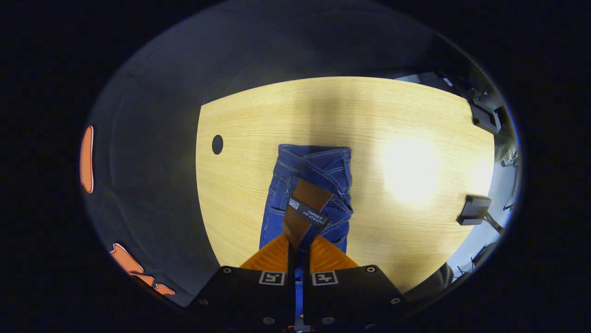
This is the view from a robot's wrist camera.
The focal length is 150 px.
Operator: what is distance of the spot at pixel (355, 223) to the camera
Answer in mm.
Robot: 215 millimeters
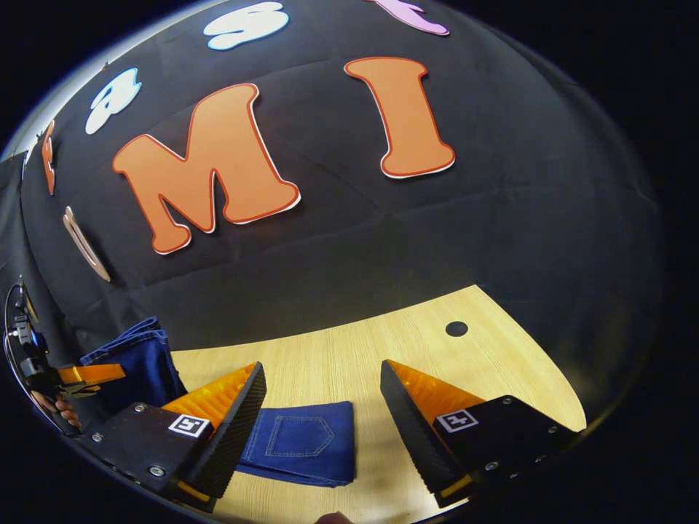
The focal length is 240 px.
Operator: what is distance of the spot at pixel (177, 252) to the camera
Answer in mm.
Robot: 403 millimeters
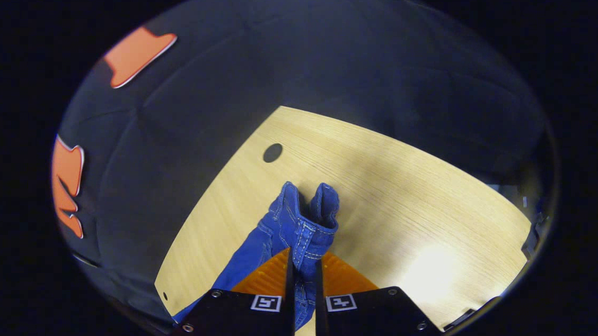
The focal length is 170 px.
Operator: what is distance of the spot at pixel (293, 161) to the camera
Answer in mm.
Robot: 345 millimeters
